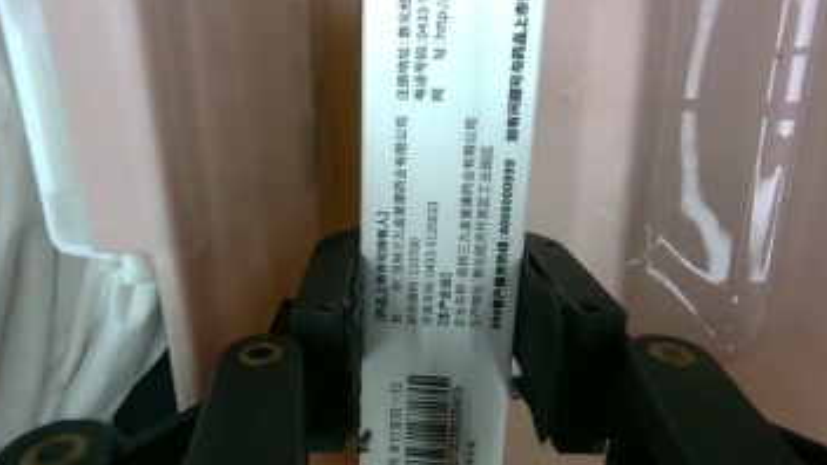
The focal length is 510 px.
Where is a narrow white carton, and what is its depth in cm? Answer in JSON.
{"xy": [449, 10], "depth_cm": 7.1}
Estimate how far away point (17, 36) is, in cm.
7.4
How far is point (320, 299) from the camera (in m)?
0.074
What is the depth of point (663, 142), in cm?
17.0
